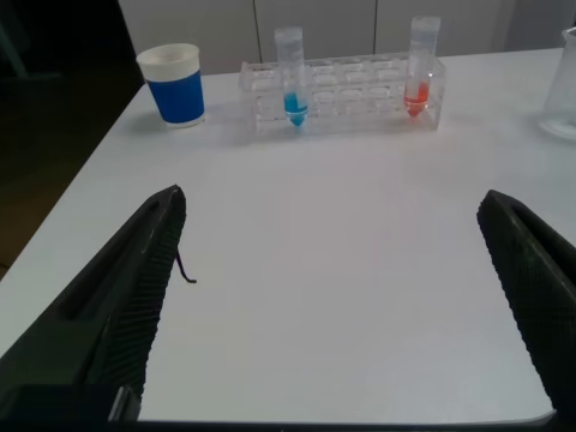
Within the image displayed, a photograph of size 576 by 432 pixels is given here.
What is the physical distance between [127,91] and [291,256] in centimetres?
271.9

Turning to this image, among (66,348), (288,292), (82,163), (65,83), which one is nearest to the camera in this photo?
(66,348)

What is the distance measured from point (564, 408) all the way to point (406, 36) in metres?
1.346

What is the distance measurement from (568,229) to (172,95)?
1.491 ft

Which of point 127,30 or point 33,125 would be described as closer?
point 127,30

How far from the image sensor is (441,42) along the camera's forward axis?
3.787 feet

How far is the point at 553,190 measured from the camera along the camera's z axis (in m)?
0.369

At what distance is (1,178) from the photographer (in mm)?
1967

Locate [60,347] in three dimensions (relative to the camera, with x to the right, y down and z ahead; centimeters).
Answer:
(-3.9, 2.3, 6.8)

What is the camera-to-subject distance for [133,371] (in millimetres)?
81

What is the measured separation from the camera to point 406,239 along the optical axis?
0.337 metres

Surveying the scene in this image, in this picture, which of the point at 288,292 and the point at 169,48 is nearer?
the point at 288,292

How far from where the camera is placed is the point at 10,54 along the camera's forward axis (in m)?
3.056

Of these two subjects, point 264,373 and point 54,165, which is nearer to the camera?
point 264,373

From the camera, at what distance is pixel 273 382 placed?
9.97 inches

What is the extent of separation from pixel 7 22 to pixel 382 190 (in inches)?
146.10

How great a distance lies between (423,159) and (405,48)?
985 mm

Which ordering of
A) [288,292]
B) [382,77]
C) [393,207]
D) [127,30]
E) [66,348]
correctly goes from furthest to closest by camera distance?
[127,30], [382,77], [393,207], [288,292], [66,348]

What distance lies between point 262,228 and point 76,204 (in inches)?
8.31

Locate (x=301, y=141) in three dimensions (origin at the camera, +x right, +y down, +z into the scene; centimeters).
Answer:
(1.7, -9.2, 47.6)

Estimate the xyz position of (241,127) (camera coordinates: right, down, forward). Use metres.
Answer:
(-0.060, -0.116, 0.512)

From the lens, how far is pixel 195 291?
0.316 metres

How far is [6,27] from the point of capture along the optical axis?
2.981 meters
